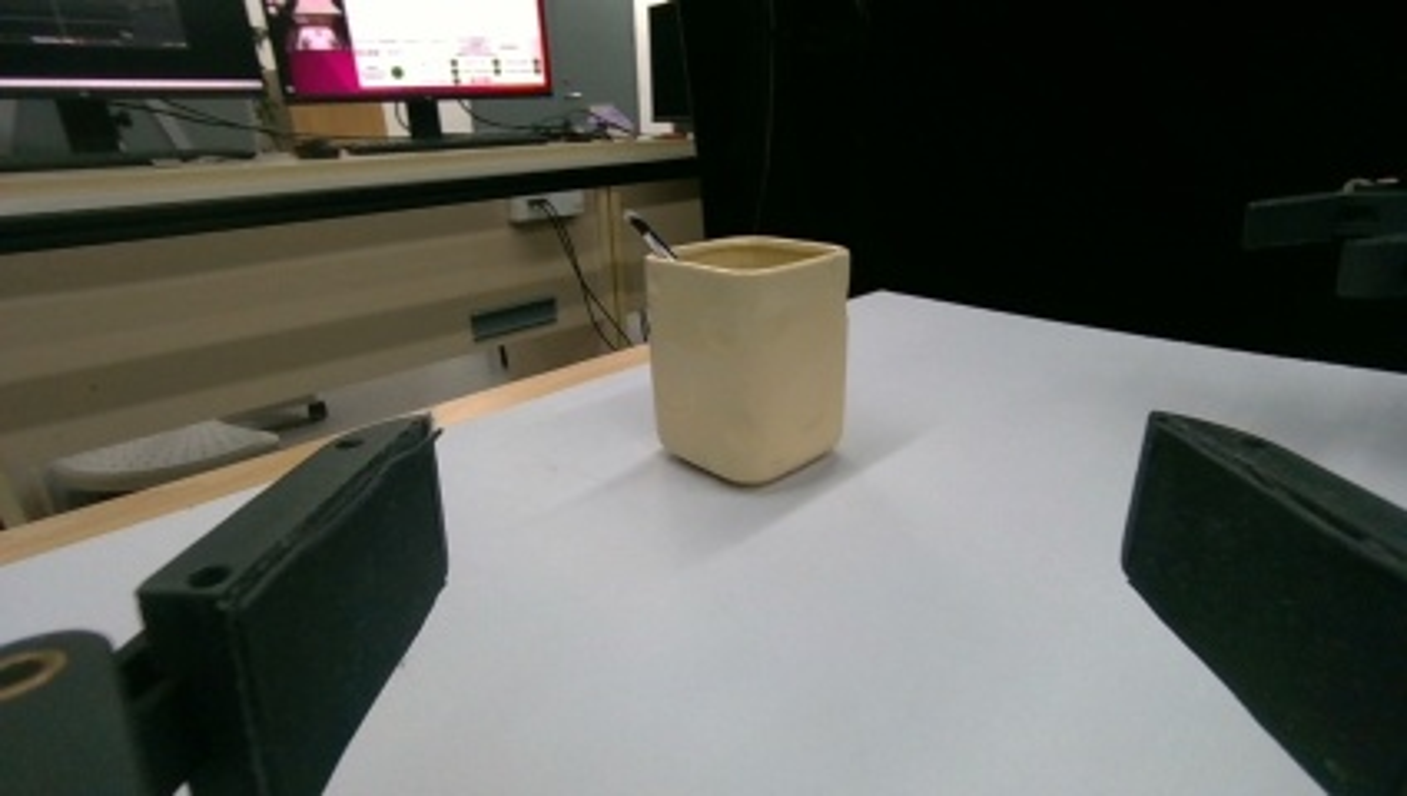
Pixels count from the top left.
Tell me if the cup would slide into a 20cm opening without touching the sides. Yes.
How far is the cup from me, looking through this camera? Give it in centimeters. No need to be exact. 33
